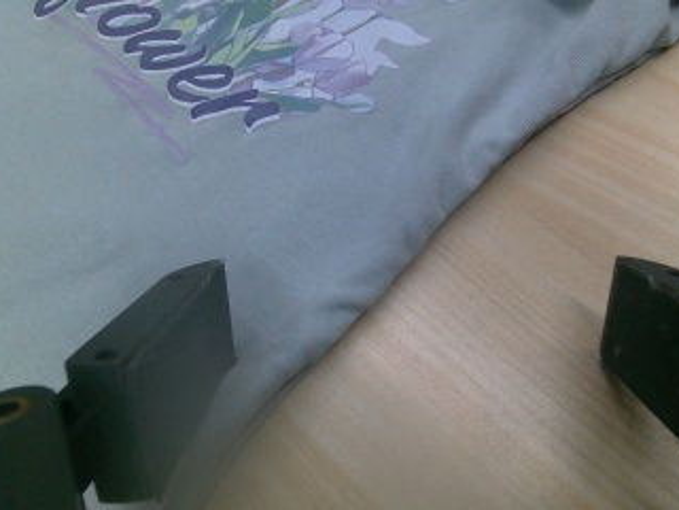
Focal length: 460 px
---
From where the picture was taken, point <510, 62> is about 131 mm away.
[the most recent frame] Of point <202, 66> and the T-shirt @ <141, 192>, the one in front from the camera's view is the T-shirt @ <141, 192>.
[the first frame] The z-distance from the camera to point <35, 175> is 134 mm.
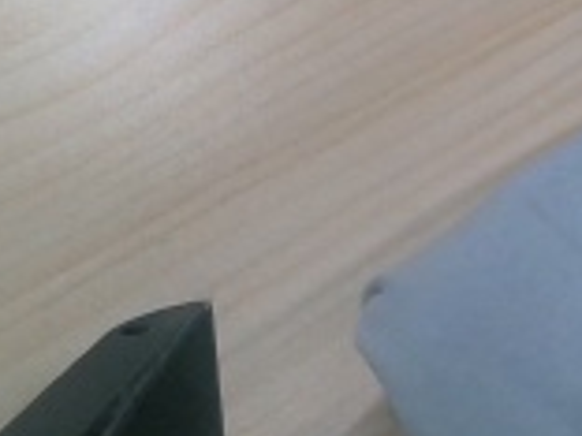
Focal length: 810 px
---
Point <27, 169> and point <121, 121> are 19 mm apart.
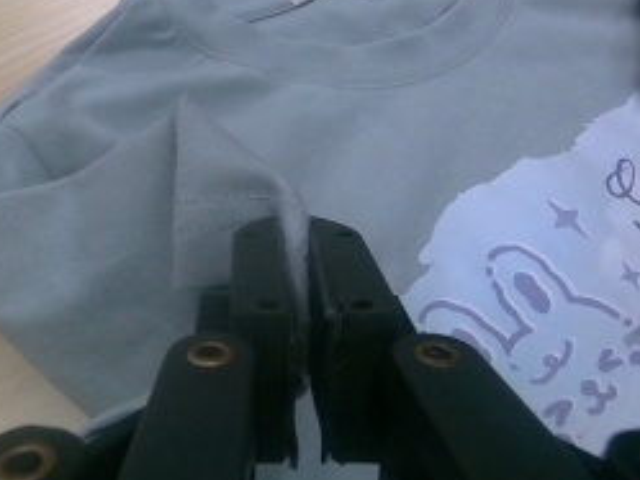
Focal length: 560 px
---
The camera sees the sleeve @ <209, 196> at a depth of 127 mm.
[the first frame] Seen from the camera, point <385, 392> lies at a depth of 97 mm.
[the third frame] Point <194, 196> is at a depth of 127 mm.
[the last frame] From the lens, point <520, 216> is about 200 mm away.
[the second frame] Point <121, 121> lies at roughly 164 mm from the camera.
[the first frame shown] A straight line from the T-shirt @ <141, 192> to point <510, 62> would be 110 mm long.
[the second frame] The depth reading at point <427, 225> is 147 mm.
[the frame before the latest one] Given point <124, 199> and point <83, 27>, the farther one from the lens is point <83, 27>.
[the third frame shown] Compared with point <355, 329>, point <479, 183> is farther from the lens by 124 mm.
